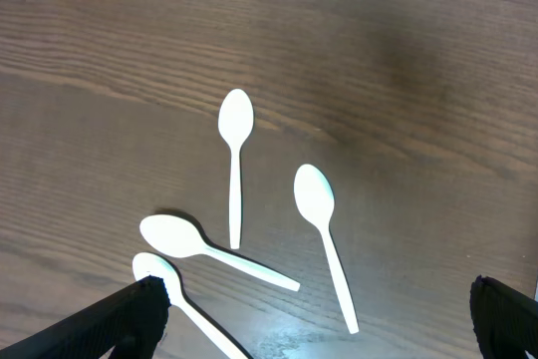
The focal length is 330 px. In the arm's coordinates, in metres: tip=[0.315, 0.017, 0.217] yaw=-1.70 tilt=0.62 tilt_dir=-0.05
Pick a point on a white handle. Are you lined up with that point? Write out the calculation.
White handle: pixel (338, 275)
Going straight down, the gripper lands at: (326, 252)
Gap right in the picture ~ 0.012 m
Gap up in the picture ~ -0.022 m
Picture right, in the arm's axes = (cos(yaw), sin(yaw)) = (cos(-1.70), sin(-1.70)) = (-0.129, -0.992)
Picture up, in the arm's axes = (-sin(yaw), cos(yaw)) = (0.992, -0.129)
Move = gap right * picture right + gap up * picture up = 0.012 * (-0.129, -0.992) + (-0.022) * (0.992, -0.129) = (-0.023, -0.009) m
Target = tip + move = (0.315, 0.017) + (-0.023, -0.009) = (0.292, 0.008) m
Length of the move = sqrt((-0.023)**2 + (-0.009)**2) = 0.025 m
Lined up (within 0.02 m)? 0.025 >= 0.02, so no
